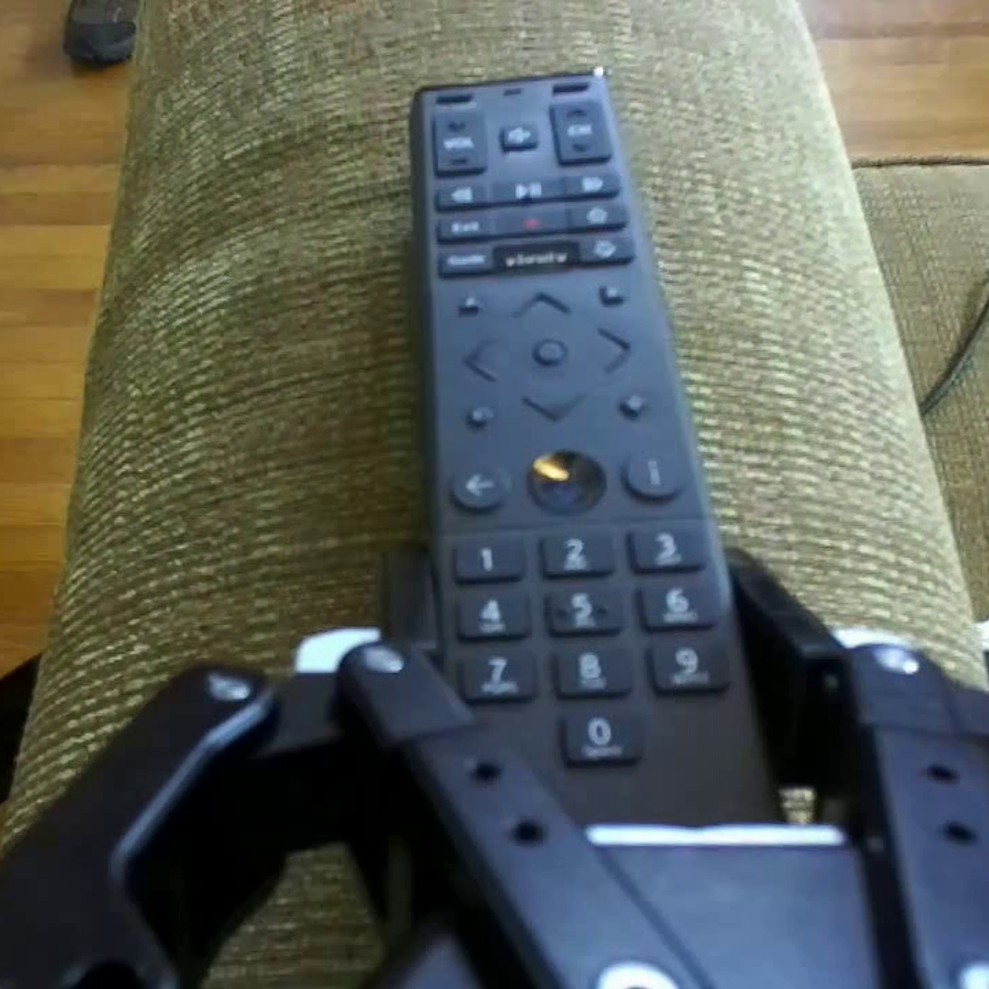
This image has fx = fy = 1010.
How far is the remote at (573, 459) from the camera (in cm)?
16.8
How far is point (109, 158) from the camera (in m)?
1.29
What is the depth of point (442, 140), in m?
0.21
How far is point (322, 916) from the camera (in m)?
0.17
